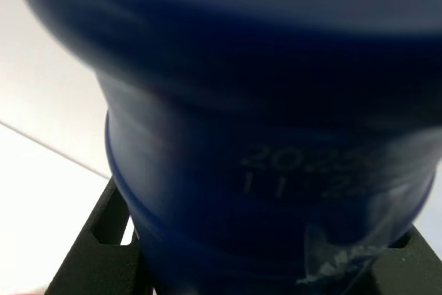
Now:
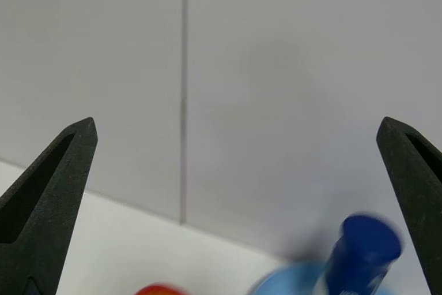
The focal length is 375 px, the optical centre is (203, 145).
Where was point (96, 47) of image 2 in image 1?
out of view
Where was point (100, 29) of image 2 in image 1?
out of view
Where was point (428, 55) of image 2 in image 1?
out of view
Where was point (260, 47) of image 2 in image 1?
out of view
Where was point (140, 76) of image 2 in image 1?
out of view
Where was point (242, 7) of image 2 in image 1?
out of view
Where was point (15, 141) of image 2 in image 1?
out of view
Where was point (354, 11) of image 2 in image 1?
out of view
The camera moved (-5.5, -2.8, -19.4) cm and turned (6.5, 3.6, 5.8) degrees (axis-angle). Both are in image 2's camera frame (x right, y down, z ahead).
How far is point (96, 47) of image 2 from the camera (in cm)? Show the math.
In image 1: out of view, so can't triangulate
Estimated depth ≈ 40.8 cm
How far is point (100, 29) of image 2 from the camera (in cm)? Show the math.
In image 1: out of view, so can't triangulate
Estimated depth ≈ 39.3 cm
